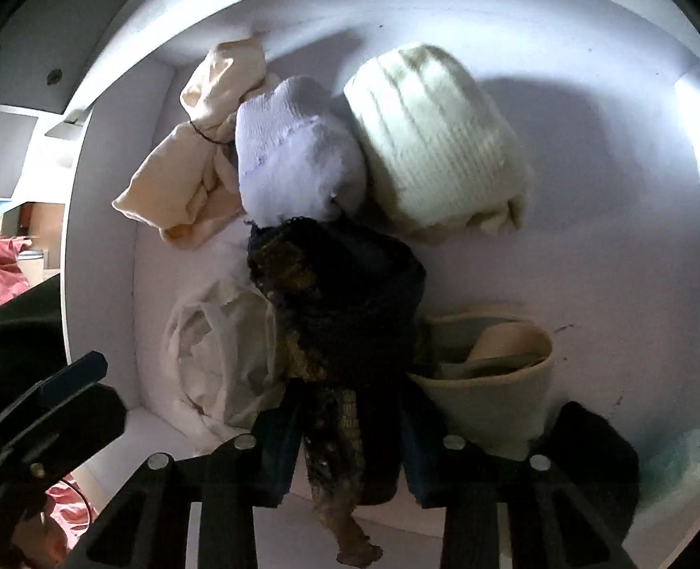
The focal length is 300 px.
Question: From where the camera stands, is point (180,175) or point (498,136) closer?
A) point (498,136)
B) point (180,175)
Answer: A

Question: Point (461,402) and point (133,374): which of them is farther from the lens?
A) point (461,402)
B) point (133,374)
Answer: B

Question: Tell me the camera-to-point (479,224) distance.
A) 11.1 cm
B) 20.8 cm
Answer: A

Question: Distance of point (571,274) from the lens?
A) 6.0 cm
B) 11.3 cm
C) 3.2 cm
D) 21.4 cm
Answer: B

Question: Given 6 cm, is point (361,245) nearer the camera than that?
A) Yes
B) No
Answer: B

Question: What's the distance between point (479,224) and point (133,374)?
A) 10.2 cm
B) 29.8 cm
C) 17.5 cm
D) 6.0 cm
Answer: B

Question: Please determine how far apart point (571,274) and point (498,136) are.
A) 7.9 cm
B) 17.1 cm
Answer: A

